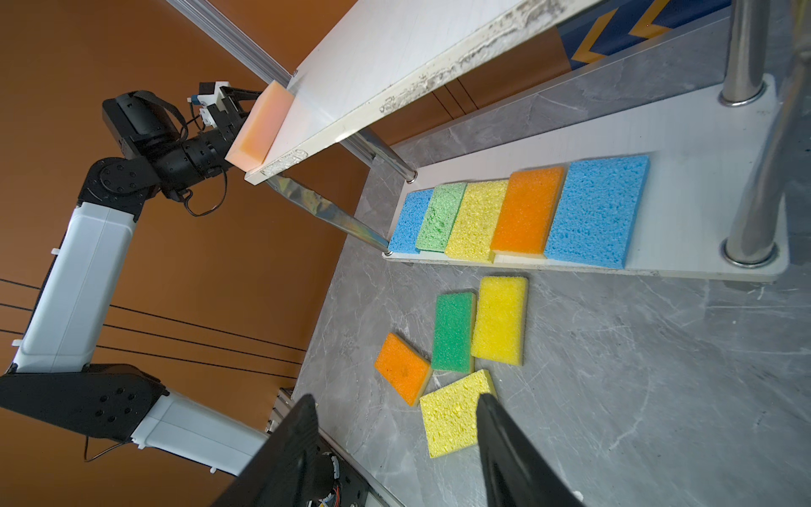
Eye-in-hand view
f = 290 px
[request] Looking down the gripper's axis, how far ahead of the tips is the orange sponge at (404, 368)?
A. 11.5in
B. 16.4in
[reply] A
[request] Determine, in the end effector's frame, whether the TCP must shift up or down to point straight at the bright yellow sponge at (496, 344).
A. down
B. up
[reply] A
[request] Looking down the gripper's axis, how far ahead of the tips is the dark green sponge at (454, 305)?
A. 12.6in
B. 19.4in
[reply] A
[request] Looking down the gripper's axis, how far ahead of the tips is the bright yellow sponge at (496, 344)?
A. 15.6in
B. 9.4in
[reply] B
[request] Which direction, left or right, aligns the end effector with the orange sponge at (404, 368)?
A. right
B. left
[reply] A
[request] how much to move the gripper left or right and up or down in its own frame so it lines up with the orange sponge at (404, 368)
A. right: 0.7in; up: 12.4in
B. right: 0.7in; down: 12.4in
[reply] B
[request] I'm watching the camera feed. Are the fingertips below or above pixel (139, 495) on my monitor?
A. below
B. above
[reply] B
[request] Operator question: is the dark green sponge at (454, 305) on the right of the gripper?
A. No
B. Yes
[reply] B
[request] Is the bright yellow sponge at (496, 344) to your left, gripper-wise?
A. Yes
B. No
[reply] B
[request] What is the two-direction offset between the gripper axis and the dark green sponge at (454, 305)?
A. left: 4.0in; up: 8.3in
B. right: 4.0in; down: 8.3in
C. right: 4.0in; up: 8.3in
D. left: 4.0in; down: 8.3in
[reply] B
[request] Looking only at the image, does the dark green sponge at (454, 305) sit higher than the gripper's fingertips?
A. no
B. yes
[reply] B
